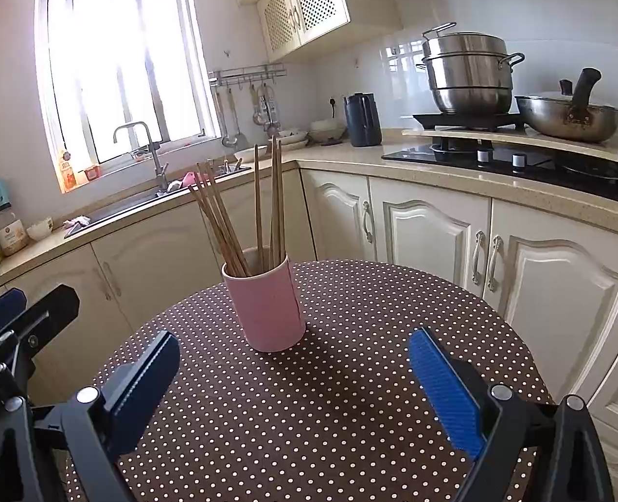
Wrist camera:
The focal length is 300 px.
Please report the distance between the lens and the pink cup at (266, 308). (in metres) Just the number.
0.338

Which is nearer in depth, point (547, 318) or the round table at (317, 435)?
round table at (317, 435)

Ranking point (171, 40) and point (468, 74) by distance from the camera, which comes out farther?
point (171, 40)

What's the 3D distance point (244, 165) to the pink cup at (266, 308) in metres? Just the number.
1.091

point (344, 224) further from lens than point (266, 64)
no

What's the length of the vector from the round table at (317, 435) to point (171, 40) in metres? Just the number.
1.925

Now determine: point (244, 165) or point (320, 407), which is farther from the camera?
point (244, 165)

